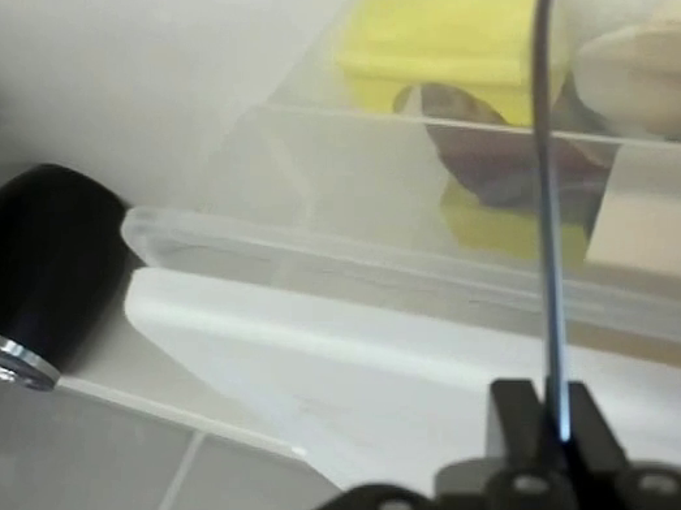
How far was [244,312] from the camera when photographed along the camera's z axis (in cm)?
25.1

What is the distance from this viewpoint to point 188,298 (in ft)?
0.856

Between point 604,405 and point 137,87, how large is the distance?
0.978 feet

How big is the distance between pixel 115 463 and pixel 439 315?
0.375m

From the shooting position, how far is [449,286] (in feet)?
0.681

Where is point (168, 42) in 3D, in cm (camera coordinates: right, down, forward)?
(-6.9, -8.5, 39.3)

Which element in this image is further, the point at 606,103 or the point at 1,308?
the point at 1,308

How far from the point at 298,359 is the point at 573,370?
7.8cm

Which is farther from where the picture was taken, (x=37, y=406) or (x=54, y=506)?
(x=37, y=406)

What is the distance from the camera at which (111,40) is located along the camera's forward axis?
413 millimetres

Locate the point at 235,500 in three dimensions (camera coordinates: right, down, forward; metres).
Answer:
(-0.057, 0.132, 0.506)

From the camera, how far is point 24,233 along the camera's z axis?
546mm

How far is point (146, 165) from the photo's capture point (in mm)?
515

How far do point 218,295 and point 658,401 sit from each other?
0.386 ft

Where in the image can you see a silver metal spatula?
(546, 109)

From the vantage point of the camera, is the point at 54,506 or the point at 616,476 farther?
the point at 54,506

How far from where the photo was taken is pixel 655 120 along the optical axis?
29.1cm

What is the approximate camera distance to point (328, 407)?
0.988 ft
